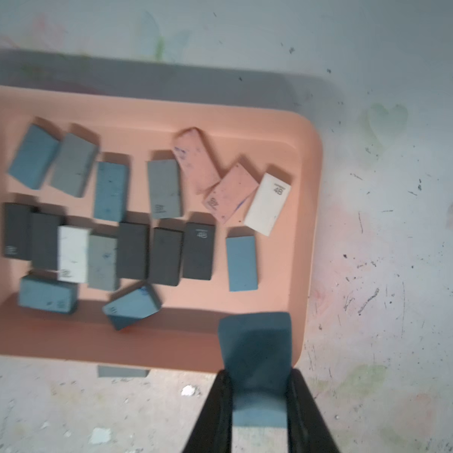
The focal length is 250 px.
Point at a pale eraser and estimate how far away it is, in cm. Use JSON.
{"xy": [271, 195], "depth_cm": 21.7}
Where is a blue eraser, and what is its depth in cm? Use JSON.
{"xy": [37, 151], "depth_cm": 21.6}
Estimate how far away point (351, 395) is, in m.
0.248
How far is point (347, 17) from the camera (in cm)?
21.4
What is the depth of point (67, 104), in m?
0.198
